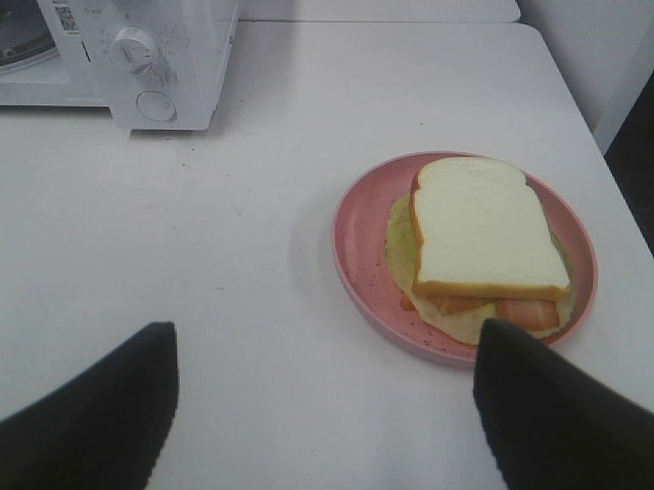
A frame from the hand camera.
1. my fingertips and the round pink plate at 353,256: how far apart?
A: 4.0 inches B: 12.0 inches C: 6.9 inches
B: 12.0 inches
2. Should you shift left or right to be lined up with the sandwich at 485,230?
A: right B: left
A: right
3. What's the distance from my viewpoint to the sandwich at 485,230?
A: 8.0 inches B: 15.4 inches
B: 15.4 inches
